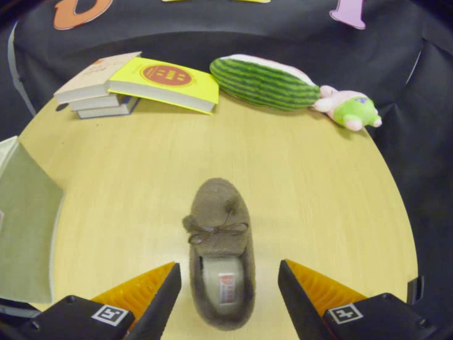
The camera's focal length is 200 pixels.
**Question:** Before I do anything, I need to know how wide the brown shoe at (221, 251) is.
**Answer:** 0.074 metres

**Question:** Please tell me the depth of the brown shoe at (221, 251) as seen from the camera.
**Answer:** 0.210 metres

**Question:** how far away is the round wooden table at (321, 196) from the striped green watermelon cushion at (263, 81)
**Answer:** 0.322 metres

